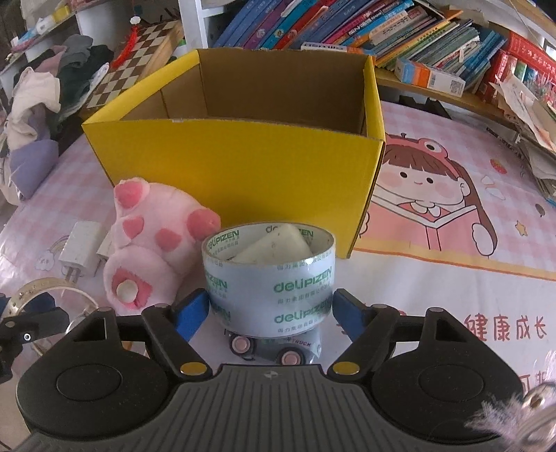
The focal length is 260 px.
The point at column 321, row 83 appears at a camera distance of 29.0 cm.
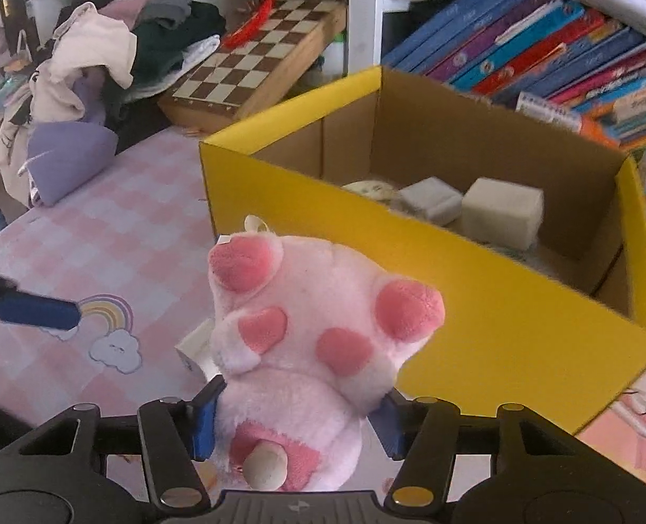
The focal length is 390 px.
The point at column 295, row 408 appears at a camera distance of 10.4 cm.
